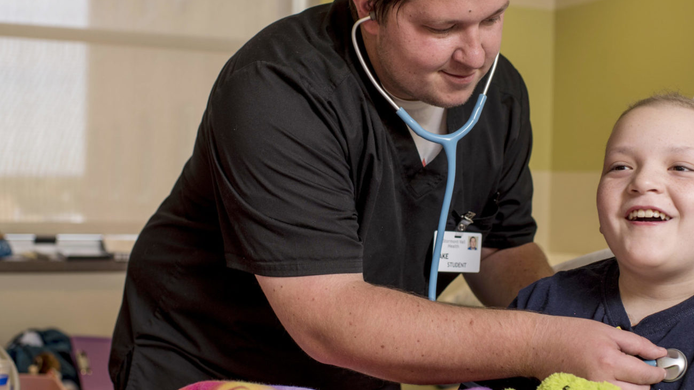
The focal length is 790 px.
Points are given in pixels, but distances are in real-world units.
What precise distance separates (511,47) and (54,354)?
264cm

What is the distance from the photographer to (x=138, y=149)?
3759mm

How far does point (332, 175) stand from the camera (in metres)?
1.14

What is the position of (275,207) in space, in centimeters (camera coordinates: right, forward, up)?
(-10, 108, -2)

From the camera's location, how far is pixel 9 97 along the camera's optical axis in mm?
3550

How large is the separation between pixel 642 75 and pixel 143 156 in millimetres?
2350

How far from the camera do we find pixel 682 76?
3352mm

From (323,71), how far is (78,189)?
9.09 feet

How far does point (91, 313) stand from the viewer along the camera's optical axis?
3637 millimetres

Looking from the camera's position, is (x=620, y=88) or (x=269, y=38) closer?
(x=269, y=38)

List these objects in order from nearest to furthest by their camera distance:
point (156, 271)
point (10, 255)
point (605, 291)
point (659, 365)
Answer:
1. point (659, 365)
2. point (605, 291)
3. point (156, 271)
4. point (10, 255)

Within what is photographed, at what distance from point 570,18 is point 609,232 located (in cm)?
336

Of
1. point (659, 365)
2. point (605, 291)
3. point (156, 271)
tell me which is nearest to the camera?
point (659, 365)

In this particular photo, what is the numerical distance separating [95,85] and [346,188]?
282cm

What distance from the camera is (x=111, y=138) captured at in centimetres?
371

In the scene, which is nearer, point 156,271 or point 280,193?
point 280,193

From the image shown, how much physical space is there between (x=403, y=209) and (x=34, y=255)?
2.71 m

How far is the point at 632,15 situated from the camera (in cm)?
364

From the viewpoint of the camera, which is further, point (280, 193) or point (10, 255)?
point (10, 255)

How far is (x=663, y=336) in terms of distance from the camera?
3.20 feet

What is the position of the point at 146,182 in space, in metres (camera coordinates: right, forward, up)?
(-0.95, 3.79, 0.06)

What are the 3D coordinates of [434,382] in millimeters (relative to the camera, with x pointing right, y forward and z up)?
(112, 1017, -238)

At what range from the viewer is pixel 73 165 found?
12.1 ft
